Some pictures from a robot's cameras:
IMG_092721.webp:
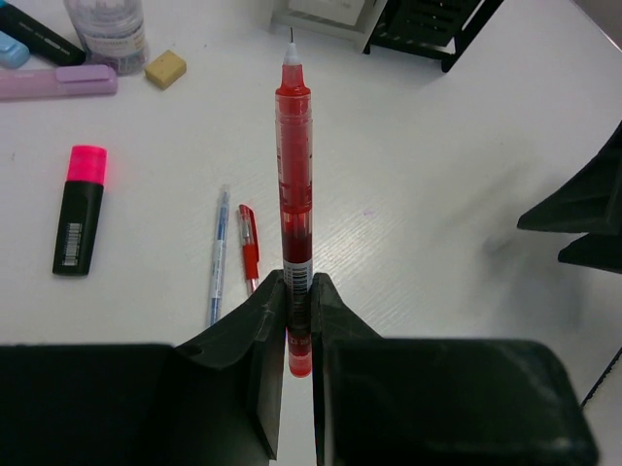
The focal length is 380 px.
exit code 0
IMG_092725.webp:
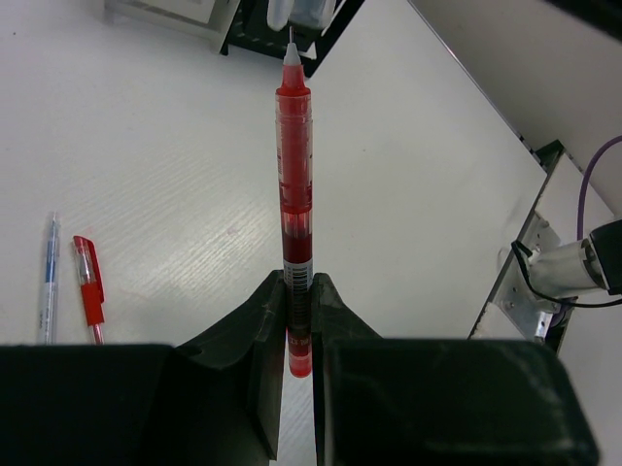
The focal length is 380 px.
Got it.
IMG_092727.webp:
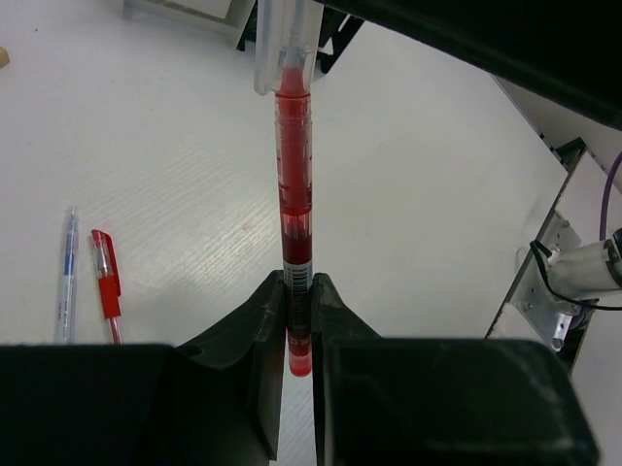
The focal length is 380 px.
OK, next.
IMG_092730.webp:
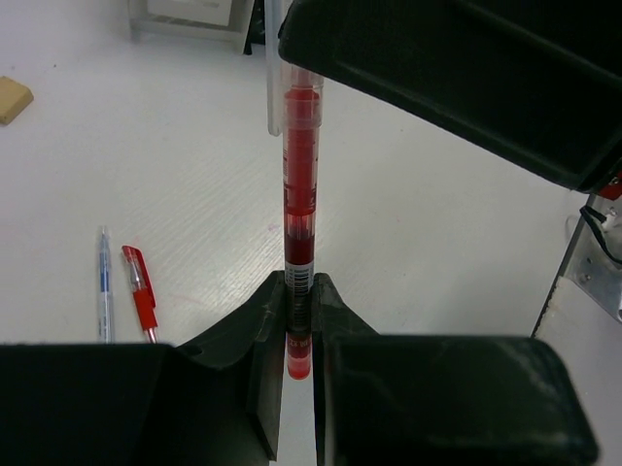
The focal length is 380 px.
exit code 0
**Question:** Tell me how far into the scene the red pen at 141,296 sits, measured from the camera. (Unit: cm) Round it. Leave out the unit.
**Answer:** 27

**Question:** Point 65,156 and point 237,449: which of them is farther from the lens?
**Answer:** point 65,156

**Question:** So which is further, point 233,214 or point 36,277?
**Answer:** point 233,214

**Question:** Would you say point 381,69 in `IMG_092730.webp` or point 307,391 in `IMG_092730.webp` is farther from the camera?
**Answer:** point 307,391 in `IMG_092730.webp`

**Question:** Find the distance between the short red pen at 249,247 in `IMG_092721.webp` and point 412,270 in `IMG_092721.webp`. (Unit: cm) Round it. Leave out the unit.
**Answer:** 15

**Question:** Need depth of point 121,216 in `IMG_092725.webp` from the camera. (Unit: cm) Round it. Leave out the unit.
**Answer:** 30

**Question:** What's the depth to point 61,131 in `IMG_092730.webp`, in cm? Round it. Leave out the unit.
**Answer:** 31

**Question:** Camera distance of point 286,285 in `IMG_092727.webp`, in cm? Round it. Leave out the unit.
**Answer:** 13

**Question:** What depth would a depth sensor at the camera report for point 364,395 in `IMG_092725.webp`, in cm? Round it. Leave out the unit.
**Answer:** 3

